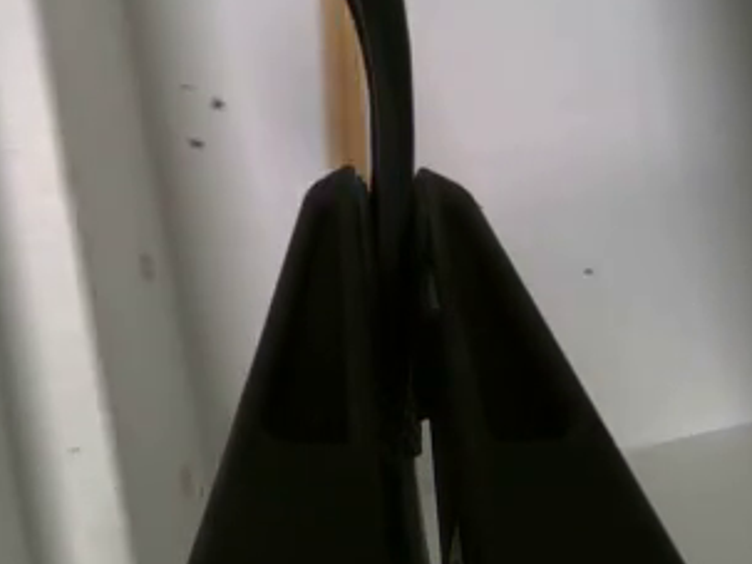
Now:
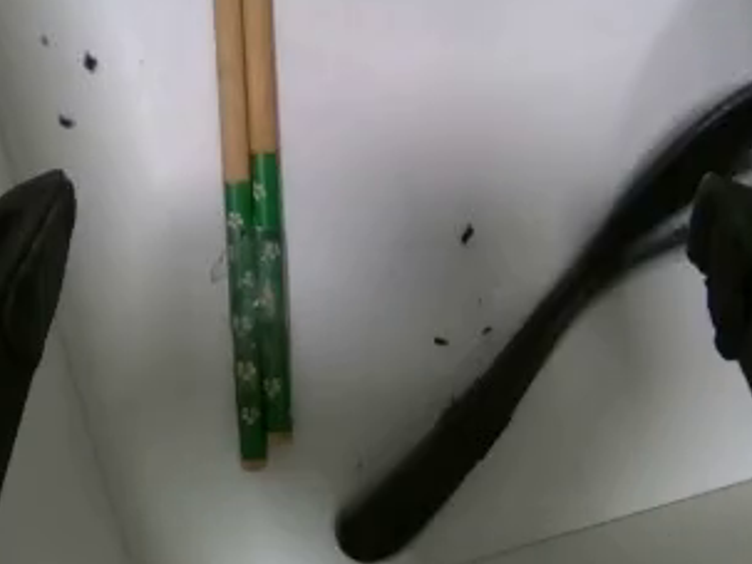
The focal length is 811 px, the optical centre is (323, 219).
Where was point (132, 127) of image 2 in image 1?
[243, 149]
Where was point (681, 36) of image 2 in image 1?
[630, 109]
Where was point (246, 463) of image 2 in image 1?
hidden
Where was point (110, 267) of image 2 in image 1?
[218, 247]
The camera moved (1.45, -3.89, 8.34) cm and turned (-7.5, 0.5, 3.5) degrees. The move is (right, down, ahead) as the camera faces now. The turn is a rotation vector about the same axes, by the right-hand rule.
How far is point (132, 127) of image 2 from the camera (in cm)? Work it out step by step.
Same point in image 1: (243, 149)
Lens distortion: small
Corrected for the turn = (243, 149) rotated by (7.5, -0.5, -3.5) degrees = (227, 46)
Parallax in x = 227 - 132 = 95 px
Pixels from centre = 227 - 323 = -96 px
Depth = (focal length * move right - pixels from centre * move ahead) / parallax = (811 * 1.45 - (-96) * 8.34) / 95 = (1175.95 - (-800.64)) / 95 = 1976.59 / 95 = 20.8 cm
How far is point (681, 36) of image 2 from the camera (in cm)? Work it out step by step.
Same point in image 1: (630, 109)
Lens distortion: small
Corrected for the turn = (630, 109) rotated by (7.5, -0.5, -3.5) degrees = (620, -20)
Parallax in x = 620 - 681 = -61 px
Pixels from centre = 620 - 323 = 297 px
Depth = (focal length * move right - pixels from centre * move ahead) / parallax = (811 * 1.45 - 297 * 8.34) / (-61) = (1175.95 - 2476.98) / (-61) = -1301.03 / (-61) = 21.3 cm
